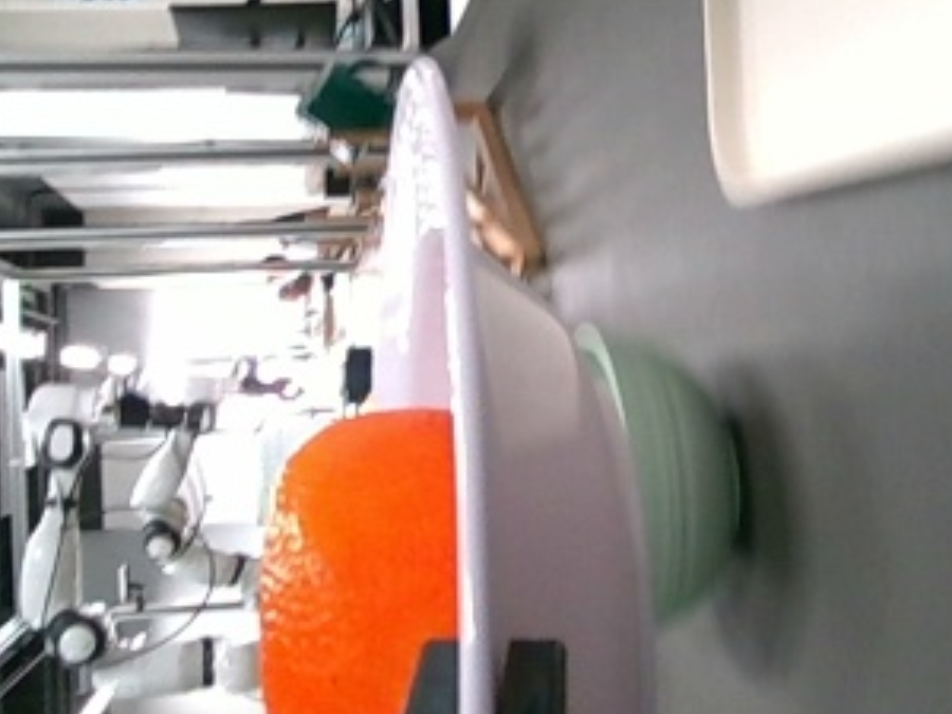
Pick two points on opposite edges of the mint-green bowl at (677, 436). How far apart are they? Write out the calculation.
Physical size ≈ 10.4 cm
Edges: (641, 345), (710, 586)
Size in pixels = √((710 − 641)² + (586 − 345)²) = 251 px
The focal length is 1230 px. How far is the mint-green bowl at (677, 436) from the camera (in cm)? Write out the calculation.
Depth = focal length × physical size ÷ size in pixels = 1230 × 10.4 ÷ 251 = 51.0 cm
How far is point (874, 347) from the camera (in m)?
0.392
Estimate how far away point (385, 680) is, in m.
0.193
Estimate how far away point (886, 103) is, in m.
0.369
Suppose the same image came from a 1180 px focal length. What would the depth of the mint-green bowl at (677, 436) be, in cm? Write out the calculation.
Depth = focal length × physical size ÷ size in pixels = 1180 × 10.4 ÷ 251 = 48.9 cm
